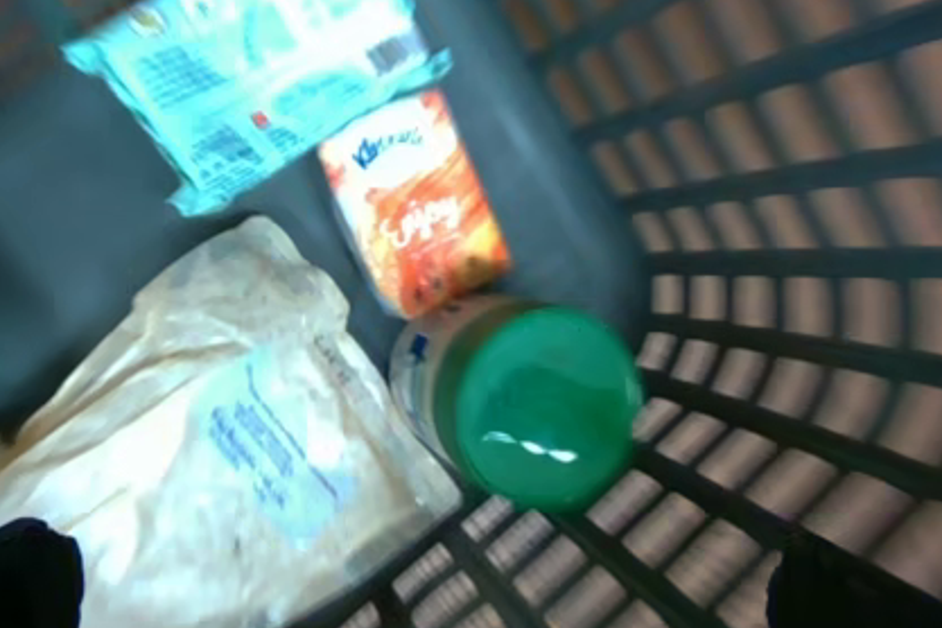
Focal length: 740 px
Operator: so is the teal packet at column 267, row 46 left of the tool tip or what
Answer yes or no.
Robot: yes
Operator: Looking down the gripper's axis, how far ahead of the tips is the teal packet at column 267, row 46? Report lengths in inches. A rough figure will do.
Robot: About 8 inches along the axis.
